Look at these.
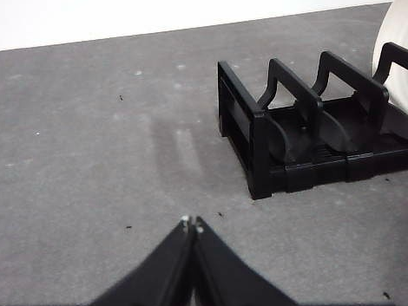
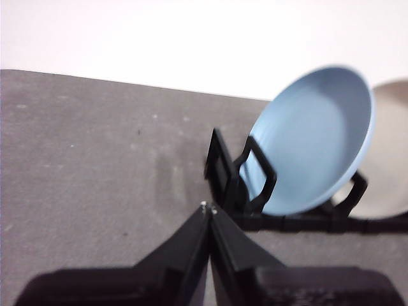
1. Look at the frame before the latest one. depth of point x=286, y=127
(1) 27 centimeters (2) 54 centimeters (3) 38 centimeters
3
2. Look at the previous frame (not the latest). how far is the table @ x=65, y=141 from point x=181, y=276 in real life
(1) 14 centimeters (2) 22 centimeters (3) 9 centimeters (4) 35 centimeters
4
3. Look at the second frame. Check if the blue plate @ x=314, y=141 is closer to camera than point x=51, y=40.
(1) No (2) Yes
2
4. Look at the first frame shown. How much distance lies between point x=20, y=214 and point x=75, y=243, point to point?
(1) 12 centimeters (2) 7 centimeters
2
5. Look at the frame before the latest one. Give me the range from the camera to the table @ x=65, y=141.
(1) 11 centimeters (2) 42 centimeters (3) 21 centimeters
2
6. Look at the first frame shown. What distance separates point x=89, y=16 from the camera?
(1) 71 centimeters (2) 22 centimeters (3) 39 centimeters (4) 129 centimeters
1
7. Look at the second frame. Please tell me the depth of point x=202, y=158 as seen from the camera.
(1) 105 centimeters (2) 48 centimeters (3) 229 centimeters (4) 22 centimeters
2
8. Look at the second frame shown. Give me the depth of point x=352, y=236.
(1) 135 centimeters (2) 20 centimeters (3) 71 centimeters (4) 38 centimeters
4
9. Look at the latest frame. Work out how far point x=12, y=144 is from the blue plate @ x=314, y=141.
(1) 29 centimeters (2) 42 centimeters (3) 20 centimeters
2
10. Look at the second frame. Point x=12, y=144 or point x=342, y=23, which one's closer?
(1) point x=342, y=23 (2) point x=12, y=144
2
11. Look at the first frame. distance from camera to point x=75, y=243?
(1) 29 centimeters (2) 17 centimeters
1
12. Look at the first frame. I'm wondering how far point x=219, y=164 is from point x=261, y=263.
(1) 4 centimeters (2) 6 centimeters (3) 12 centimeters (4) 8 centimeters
3
